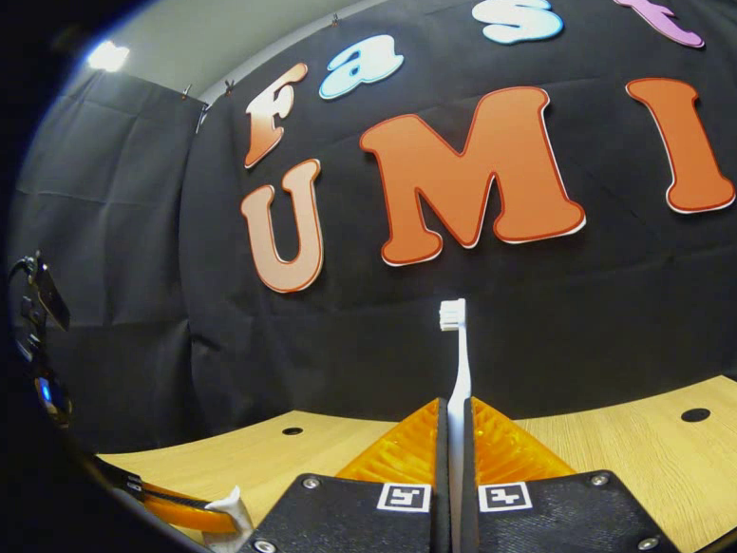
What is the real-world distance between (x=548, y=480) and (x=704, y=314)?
1.731 feet

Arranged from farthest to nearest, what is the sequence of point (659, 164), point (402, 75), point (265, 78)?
point (265, 78) → point (402, 75) → point (659, 164)

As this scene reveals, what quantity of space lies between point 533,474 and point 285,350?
2.436 feet

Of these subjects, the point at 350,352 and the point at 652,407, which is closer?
the point at 652,407

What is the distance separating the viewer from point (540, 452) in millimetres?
79

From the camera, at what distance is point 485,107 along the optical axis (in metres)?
0.41

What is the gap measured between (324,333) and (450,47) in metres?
0.73

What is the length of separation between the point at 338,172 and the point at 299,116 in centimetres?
25.0

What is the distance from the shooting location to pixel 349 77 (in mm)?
560

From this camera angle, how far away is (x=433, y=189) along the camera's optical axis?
0.47 meters

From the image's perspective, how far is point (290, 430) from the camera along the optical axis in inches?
25.45

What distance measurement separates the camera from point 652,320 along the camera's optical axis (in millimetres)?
319

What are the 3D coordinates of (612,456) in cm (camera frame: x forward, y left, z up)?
(24.3, -30.5, -29.4)

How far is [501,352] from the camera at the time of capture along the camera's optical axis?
466 mm

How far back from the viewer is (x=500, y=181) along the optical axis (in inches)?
16.26

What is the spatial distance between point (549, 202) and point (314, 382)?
0.67 meters

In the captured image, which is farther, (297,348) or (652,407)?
(297,348)

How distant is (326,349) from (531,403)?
44.7 cm

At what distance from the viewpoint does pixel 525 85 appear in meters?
0.36

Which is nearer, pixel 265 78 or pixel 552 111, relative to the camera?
pixel 552 111

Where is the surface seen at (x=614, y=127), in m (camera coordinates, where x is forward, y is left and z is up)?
(0.301, -0.362, 0.272)

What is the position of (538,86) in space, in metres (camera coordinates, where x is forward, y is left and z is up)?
(0.354, -0.255, 0.366)

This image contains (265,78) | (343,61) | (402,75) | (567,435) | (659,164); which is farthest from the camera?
(265,78)
